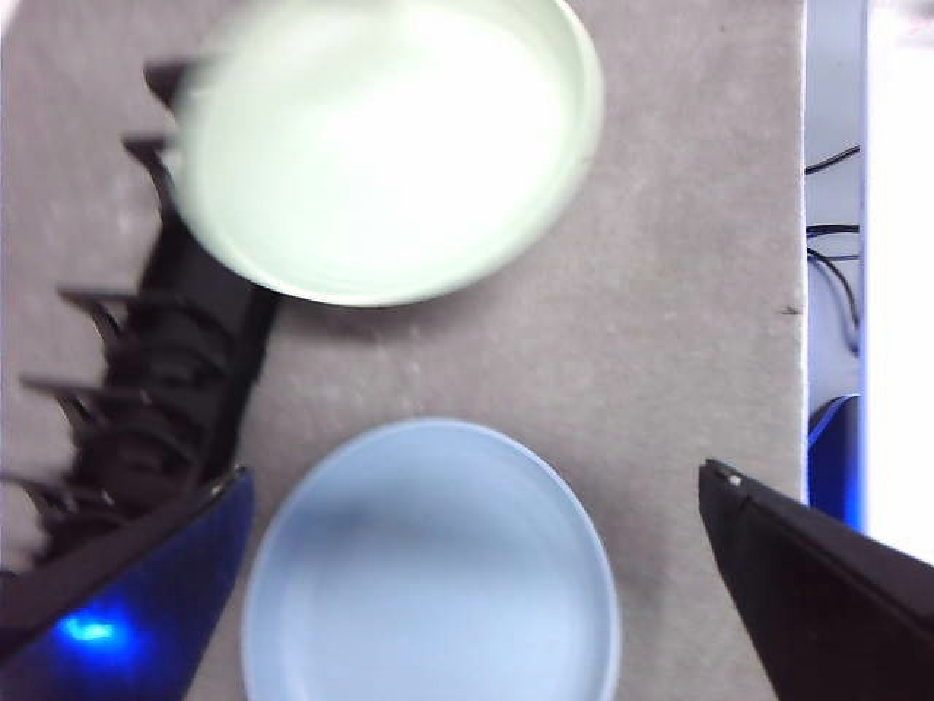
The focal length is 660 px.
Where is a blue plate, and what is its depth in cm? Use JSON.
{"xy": [429, 570], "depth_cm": 36.3}
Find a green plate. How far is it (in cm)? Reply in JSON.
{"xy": [381, 139], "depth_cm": 37.6}
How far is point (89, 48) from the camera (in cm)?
65.6
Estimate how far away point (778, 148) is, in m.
0.39
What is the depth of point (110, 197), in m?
0.57
